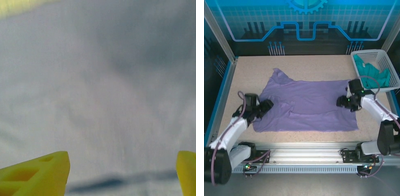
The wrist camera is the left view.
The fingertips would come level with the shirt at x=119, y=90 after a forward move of 105 millimeters.
